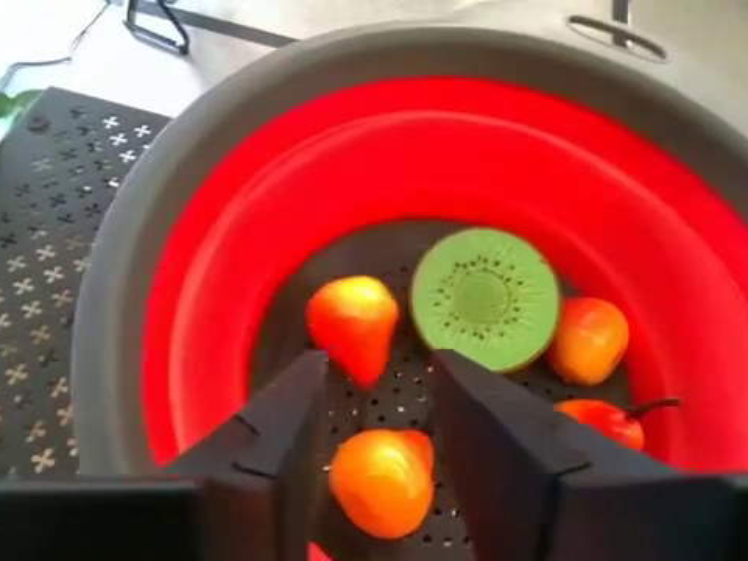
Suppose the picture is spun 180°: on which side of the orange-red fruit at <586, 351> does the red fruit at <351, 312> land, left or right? right
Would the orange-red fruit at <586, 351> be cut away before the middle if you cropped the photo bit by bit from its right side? yes
